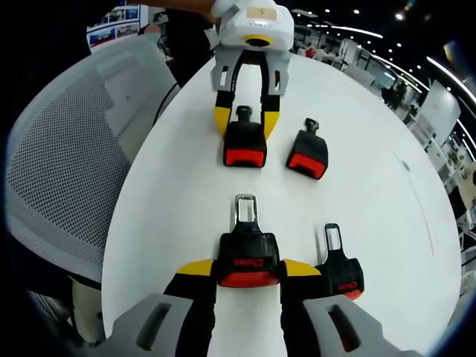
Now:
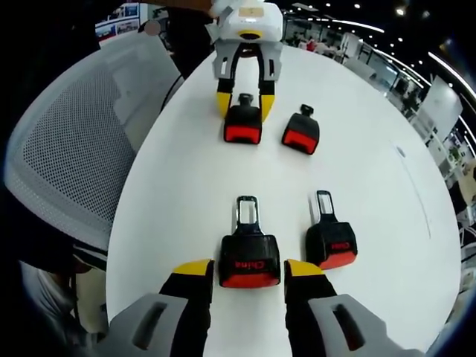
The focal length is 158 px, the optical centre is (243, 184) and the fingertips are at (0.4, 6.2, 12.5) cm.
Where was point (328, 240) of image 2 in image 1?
[335, 281]
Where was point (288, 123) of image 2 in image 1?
[294, 143]
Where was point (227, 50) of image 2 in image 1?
[228, 58]
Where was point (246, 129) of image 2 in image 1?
[249, 151]
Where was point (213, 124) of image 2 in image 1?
[210, 143]
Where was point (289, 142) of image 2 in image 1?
[295, 166]
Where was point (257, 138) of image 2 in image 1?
[261, 162]
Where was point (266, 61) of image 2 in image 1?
[272, 72]
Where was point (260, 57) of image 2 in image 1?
[265, 68]
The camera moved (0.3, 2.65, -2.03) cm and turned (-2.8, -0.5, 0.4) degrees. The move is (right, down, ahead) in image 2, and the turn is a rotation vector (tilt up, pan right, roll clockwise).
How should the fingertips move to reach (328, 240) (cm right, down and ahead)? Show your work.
Match in image 1: (335, 281)
Lens distortion: too large to triangulate
Estimated depth ≈ 12.6 cm
Right of the camera ≈ 7.9 cm
Down from the camera ≈ 5.2 cm
Offset = (right, down, depth) - fingertips = (7.9, 5.2, 12.6) - (0.4, 6.2, 12.5) = (7.5, -1.0, 0.1) cm
Between the fingers? no
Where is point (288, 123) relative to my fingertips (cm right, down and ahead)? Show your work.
Match in image 1: (294, 143)
Lens distortion: too large to triangulate
Estimated depth ≈ 20.9 cm
Right of the camera ≈ 6.6 cm
Down from the camera ≈ -8.9 cm
Offset = (right, down, depth) - fingertips = (6.6, -8.9, 20.9) - (0.4, 6.2, 12.5) = (6.2, -15.1, 8.4) cm
Between the fingers? no
